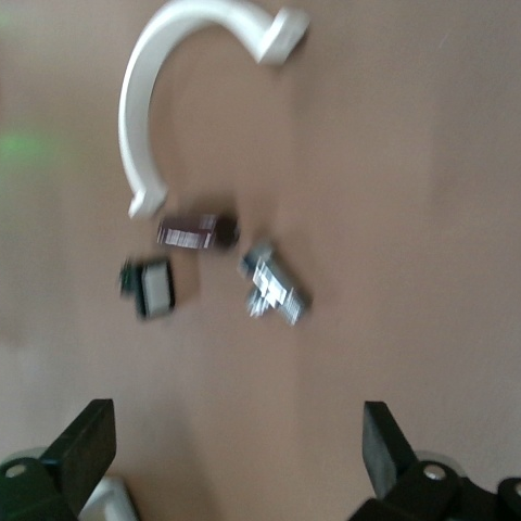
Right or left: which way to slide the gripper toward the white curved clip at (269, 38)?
Right.
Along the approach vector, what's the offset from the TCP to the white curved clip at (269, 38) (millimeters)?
Around 102 millimeters.
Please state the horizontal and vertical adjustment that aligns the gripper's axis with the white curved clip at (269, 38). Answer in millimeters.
13 millimeters to the right / 189 millimeters up.
